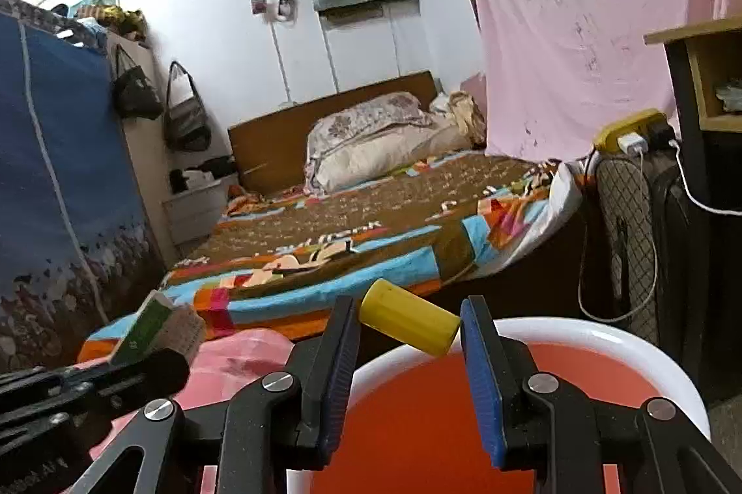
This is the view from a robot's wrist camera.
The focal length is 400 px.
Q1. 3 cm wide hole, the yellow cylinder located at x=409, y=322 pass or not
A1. Yep.

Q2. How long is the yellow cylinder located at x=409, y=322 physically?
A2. 2.8 cm.

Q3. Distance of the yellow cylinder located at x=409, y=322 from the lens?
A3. 10.6 cm.

